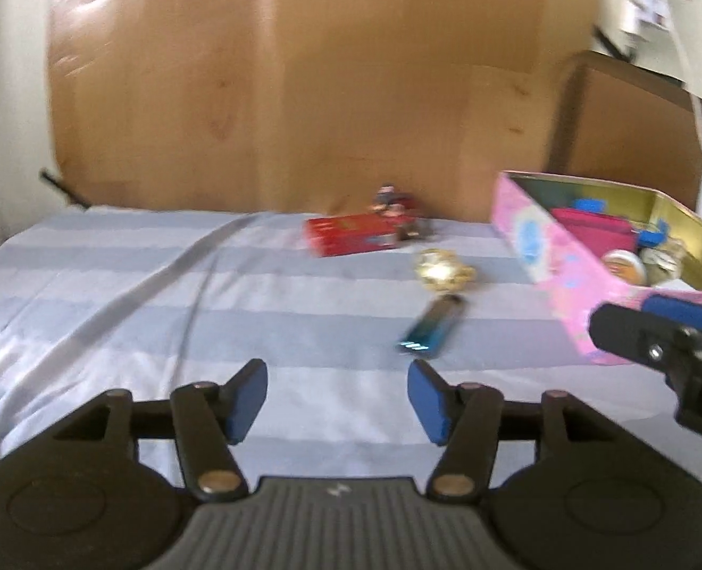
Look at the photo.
> I want to know how far the striped cloth at [80, 316] is from the camera. Answer in a sentence.
Seen from the camera, the striped cloth at [80, 316] lies at a depth of 28.3 centimeters.
> Find the depth of the red flat box at [353, 235]. Answer in a sentence.
In this image, the depth of the red flat box at [353, 235] is roughly 39.2 centimeters.
> Check whether the blue lighter at [428, 329] lies at a greater depth than the gold round trinket at [444, 269].
Nope
> Which lies at the greater depth: the pink tin at [553, 263] or the small figurine at [396, 204]? Answer in a sentence.
Of the pink tin at [553, 263] and the small figurine at [396, 204], the more remote from the camera is the small figurine.
> depth from camera for point [376, 332]
Answer in a sentence.
Relative to the camera, point [376, 332] sits at a depth of 29.0 centimeters.
